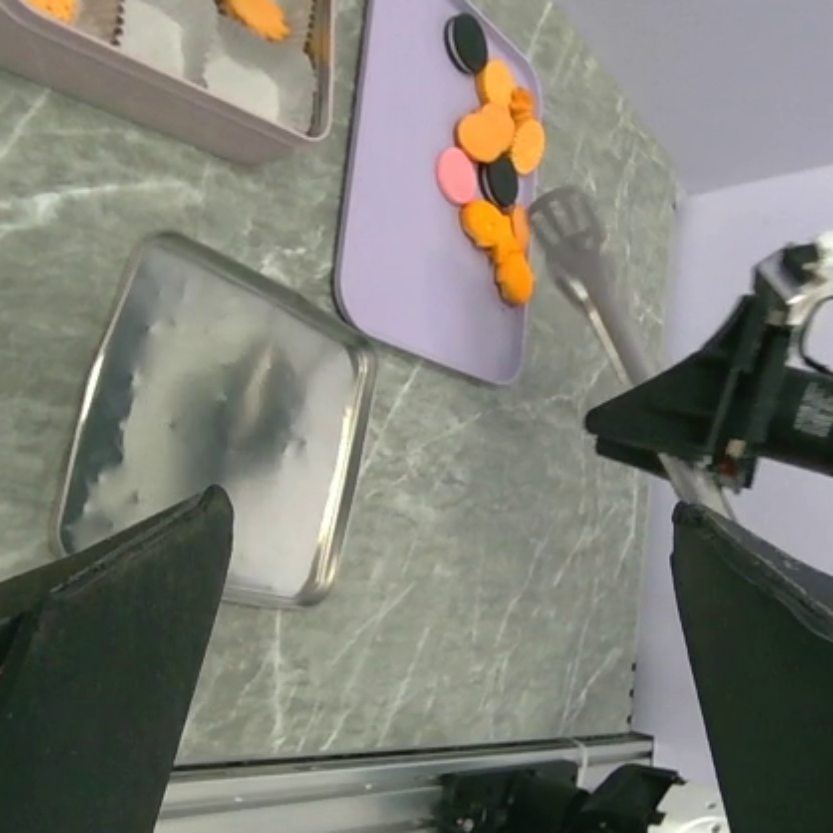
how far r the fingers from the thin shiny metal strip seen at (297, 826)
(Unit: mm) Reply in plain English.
I estimate 427 mm.
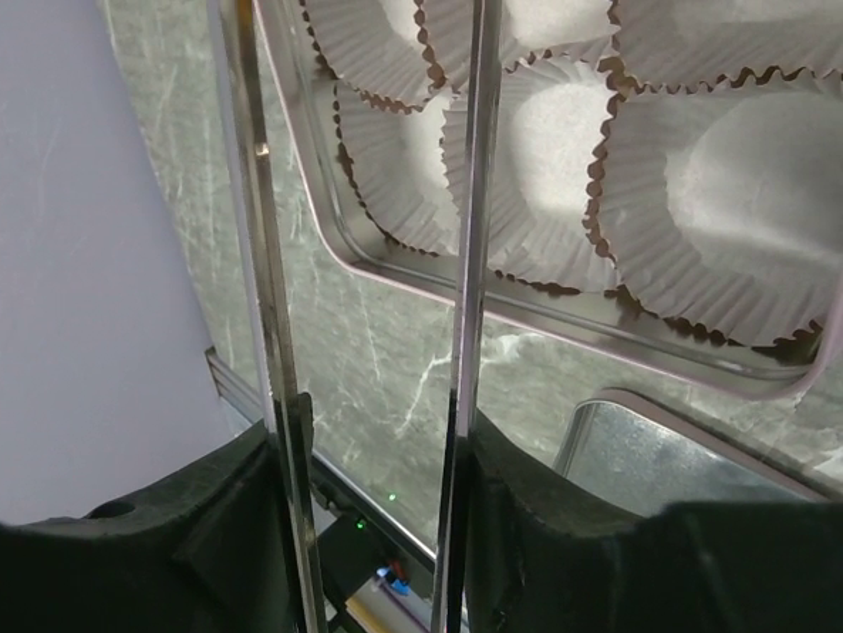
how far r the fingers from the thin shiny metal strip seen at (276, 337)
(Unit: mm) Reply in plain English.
I estimate 57 mm.
